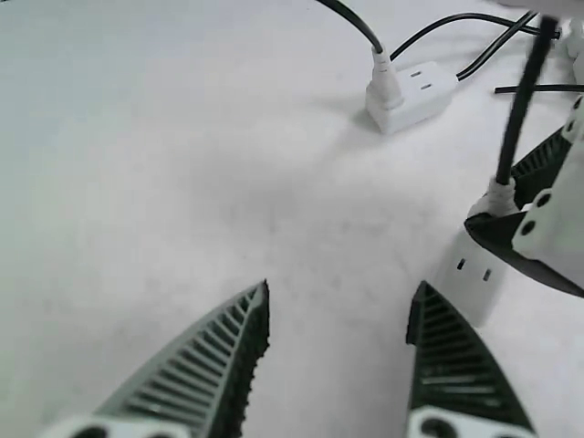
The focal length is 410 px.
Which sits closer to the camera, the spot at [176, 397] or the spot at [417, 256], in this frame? the spot at [176, 397]
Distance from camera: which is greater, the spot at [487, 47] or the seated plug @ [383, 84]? the spot at [487, 47]
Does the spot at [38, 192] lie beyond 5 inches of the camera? yep
